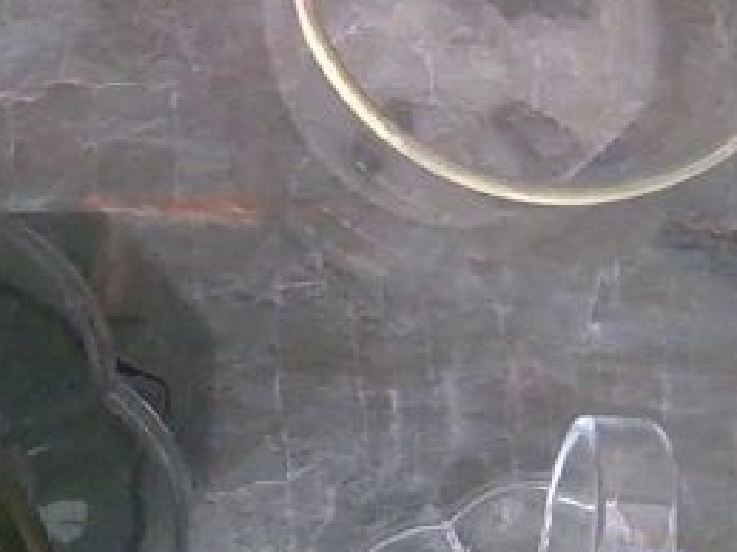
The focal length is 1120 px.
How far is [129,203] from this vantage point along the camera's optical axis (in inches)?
9.98

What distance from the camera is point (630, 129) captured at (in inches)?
10.16

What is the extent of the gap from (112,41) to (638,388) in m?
0.14

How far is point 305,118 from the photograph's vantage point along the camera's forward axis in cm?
25.4

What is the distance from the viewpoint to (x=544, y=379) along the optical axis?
0.26m

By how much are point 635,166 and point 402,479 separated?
0.09 metres

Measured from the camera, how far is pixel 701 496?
10.42 inches

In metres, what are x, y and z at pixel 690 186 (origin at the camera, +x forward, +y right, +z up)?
(0.260, 0.073, 0.021)

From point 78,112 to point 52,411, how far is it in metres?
0.11

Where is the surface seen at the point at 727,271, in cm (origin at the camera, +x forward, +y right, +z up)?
(26.1, 8.1, 0.1)

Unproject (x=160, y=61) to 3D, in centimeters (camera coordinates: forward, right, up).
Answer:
(25.2, -4.8, 5.0)

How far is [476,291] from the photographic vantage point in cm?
25.9

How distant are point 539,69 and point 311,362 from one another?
0.09 metres

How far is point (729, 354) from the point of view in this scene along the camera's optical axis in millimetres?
263

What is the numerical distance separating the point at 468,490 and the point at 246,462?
0.05m

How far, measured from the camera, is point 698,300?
262 millimetres

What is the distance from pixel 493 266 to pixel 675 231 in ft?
0.14

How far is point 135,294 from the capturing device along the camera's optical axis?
255 mm
